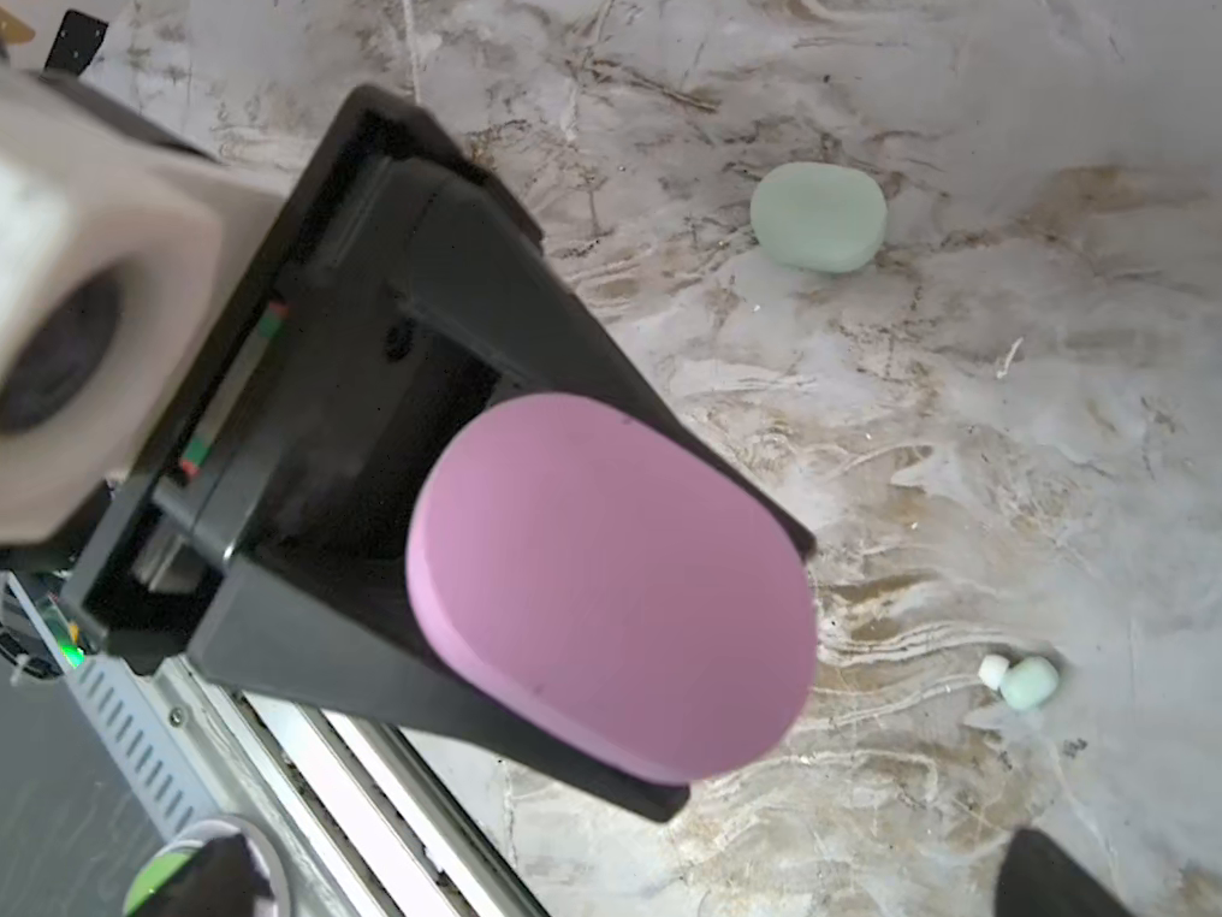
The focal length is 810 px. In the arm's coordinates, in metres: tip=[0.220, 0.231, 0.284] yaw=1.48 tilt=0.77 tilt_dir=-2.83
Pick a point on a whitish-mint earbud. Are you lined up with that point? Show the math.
Whitish-mint earbud: pixel (1021, 680)
Where the gripper would land if it went straight down: (699, 811)
Offset right in the picture ≈ 0.066 m
Offset up in the picture ≈ 0.005 m
Picture right, in the arm's axes = (cos(yaw), sin(yaw)) = (cos(1.48), sin(1.48)) = (0.091, 0.996)
Picture up, in the arm's axes = (-sin(yaw), cos(yaw)) = (-0.996, 0.091)
Move = offset right × picture right + offset up × picture up = 0.066 × (0.091, 0.996) + 0.005 × (-0.996, 0.091) = (0.001, 0.066) m
Goal = tip + move = (0.220, 0.231) + (0.001, 0.066) = (0.221, 0.297) m
Distance to move = √(0.001² + 0.066²) = 0.066 m
Lined up (within 0.02 m)? 0.066 ≥ 0.02, so no
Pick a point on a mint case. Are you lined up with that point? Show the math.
Mint case: pixel (817, 217)
Where the gripper would land if it went straight down: (699, 811)
Offset right in the picture ≈ 0.003 m
Offset up in the picture ≈ 0.187 m
Picture right, in the arm's axes = (cos(yaw), sin(yaw)) = (cos(1.48), sin(1.48)) = (0.091, 0.996)
Picture up, in the arm's axes = (-sin(yaw), cos(yaw)) = (-0.996, 0.091)
Move = offset right × picture right + offset up × picture up = 0.003 × (0.091, 0.996) + 0.187 × (-0.996, 0.091) = (-0.186, 0.020) m
Goal = tip + move = (0.220, 0.231) + (-0.186, 0.020) = (0.034, 0.251) m
Distance to move = √((-0.186)² + 0.020²) = 0.187 m
Lined up (within 0.02 m)? 0.187 ≥ 0.02, so no
